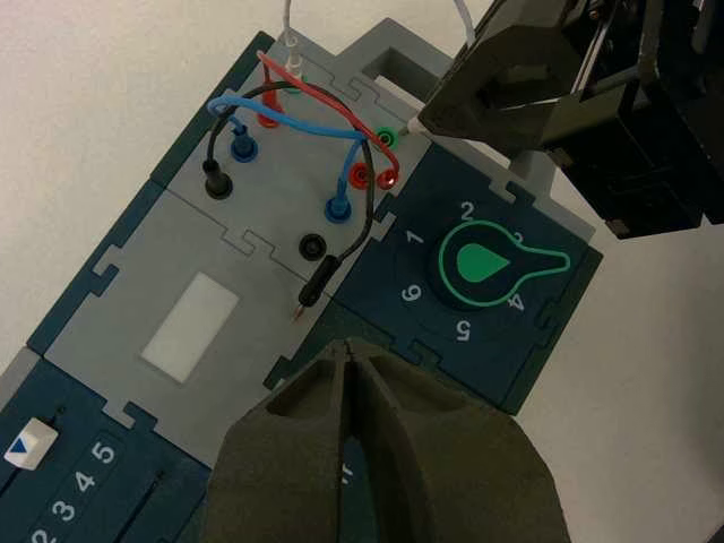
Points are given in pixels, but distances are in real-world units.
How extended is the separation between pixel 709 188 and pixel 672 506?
34.1 cm

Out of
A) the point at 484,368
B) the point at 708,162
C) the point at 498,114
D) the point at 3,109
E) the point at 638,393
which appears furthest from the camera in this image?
the point at 638,393

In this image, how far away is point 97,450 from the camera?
8.47 inches

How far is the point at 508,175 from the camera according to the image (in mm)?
270

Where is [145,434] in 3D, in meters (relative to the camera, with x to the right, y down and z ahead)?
(-0.102, 0.077, 0.221)

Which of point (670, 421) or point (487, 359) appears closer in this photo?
point (487, 359)

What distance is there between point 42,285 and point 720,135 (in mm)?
342

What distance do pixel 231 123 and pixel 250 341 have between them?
0.366 ft

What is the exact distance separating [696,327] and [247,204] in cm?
33.4

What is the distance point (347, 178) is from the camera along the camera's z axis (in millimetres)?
253

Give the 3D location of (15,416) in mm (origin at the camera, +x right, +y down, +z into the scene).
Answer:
(-160, 68, 211)

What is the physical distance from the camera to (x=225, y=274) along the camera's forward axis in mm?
237

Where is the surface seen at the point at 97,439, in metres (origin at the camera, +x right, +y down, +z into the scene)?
(-0.122, 0.078, 0.216)

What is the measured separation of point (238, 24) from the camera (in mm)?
345

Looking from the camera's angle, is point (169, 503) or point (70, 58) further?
point (70, 58)

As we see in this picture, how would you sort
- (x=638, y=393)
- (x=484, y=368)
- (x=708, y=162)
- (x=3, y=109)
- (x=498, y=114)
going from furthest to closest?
(x=638, y=393) → (x=3, y=109) → (x=484, y=368) → (x=498, y=114) → (x=708, y=162)

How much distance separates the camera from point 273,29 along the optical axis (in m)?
0.349

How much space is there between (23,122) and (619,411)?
456 millimetres

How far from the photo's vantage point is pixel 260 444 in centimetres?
7.7

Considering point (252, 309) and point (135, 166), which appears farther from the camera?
point (135, 166)

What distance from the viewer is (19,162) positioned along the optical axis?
1.006 feet

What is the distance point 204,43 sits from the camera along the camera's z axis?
1.112ft

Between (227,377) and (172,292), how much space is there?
0.049 meters
